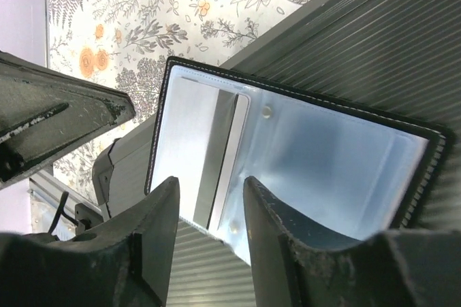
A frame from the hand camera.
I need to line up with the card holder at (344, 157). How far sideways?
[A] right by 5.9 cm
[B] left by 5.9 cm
[A] right by 5.9 cm
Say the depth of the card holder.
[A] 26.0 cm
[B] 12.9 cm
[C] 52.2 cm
[B] 12.9 cm
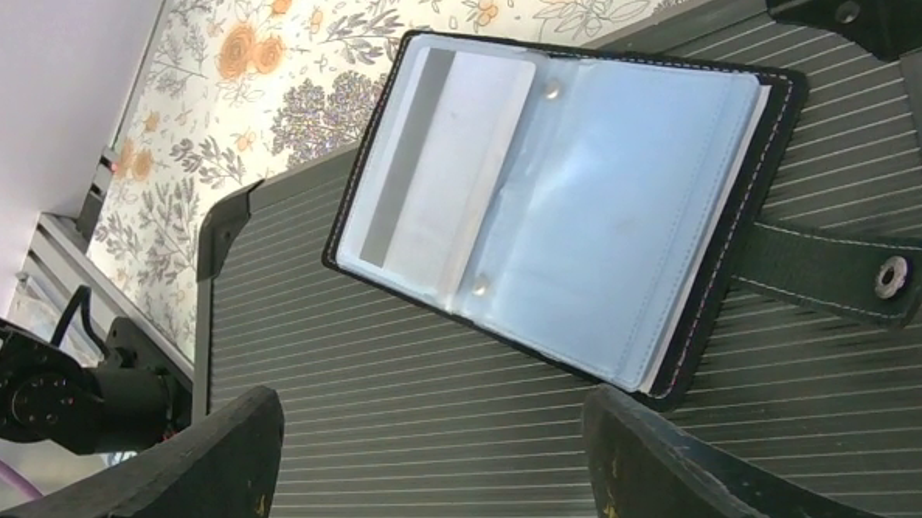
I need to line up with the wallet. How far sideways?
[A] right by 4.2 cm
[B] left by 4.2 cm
[A] right by 4.2 cm
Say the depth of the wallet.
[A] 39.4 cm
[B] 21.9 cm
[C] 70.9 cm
[B] 21.9 cm
